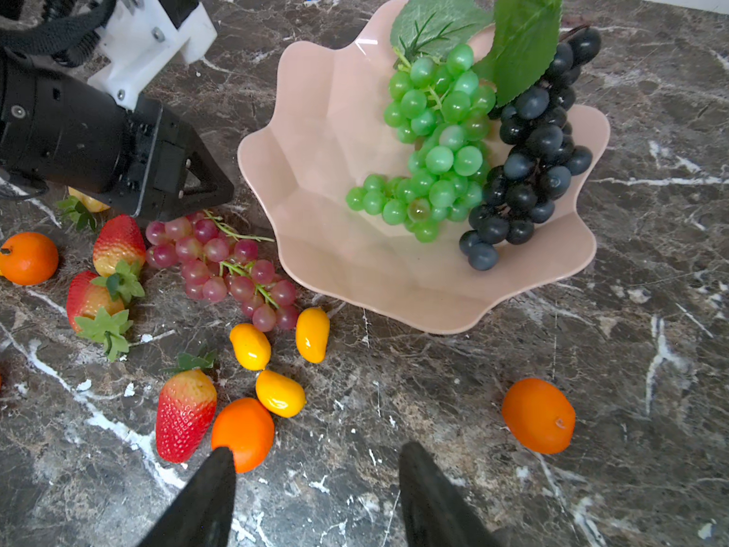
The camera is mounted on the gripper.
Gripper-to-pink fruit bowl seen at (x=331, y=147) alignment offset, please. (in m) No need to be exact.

I'd say 0.02 meters right and 0.06 meters up.

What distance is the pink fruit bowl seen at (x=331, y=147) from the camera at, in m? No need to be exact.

The depth is 0.28 meters.

